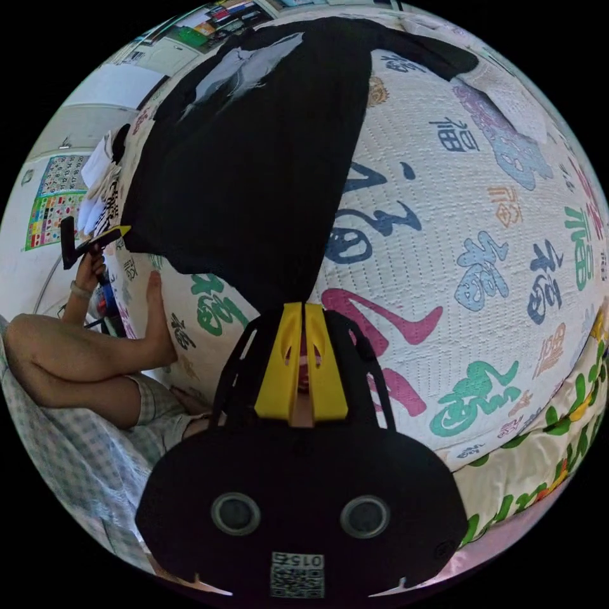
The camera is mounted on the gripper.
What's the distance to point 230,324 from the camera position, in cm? About 23.1 cm
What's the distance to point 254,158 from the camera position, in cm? About 15.8 cm
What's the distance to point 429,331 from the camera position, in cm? About 15.8 cm
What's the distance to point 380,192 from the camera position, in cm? About 13.6 cm
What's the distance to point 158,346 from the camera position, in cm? About 31.5 cm
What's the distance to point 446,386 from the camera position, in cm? About 16.6 cm
